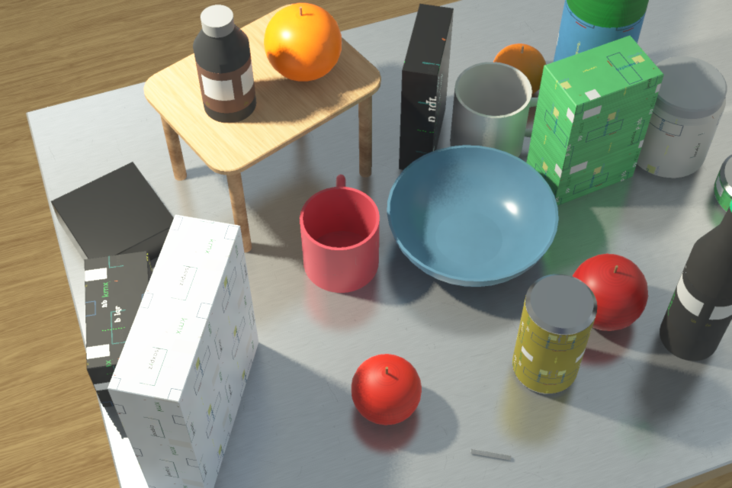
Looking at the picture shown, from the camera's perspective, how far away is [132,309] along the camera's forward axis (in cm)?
105.0

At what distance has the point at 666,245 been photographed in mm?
1188

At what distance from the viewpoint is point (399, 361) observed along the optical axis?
3.411 feet

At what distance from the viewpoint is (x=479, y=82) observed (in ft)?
4.098

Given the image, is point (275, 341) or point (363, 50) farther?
point (363, 50)

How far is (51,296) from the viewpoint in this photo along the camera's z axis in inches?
79.97

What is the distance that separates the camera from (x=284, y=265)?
3.852 feet

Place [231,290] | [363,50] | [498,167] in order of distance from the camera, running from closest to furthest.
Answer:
[231,290], [498,167], [363,50]

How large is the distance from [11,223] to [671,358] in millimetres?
1441

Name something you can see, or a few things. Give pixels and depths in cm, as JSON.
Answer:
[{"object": "mug", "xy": [340, 228], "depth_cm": 119.2}]

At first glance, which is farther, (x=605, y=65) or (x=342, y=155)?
(x=342, y=155)

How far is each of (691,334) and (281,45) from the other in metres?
0.491

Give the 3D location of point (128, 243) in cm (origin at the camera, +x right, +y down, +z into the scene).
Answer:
(-24.9, 0.0, 114.4)

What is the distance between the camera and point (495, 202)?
1212 millimetres

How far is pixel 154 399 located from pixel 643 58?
0.609m

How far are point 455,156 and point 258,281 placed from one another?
10.12 inches

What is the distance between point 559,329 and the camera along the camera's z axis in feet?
3.234

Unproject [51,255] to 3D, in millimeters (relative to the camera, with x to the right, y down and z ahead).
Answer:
(-601, 21, 2086)
